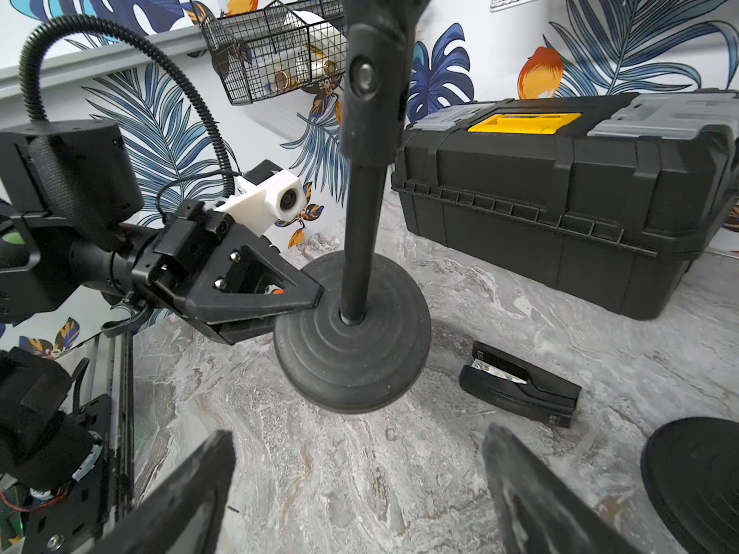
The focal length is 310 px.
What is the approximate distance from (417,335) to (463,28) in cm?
61.6

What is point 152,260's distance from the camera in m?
0.194

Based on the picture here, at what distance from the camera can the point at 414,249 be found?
590mm

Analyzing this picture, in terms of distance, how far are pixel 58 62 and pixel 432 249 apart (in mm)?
634

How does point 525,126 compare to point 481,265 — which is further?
point 481,265

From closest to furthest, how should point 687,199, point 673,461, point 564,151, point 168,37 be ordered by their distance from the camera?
point 673,461 < point 687,199 < point 564,151 < point 168,37

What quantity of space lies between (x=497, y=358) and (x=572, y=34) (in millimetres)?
454

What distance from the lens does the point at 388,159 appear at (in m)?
0.106

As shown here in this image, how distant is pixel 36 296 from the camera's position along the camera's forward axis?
0.687ft

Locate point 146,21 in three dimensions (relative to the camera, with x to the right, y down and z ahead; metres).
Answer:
(-0.366, -0.391, 0.493)

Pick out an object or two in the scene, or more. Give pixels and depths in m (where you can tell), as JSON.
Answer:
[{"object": "black stapler", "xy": [520, 391], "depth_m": 0.304}, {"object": "pole", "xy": [363, 230]}]

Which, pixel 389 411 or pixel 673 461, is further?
pixel 389 411

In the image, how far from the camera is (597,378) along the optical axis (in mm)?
328

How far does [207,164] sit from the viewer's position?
0.621m

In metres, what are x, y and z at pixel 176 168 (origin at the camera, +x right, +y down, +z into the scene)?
(-0.376, -0.197, 0.591)

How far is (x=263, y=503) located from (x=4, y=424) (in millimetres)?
248

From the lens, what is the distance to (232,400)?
16.11 inches

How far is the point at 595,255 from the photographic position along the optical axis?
1.161ft
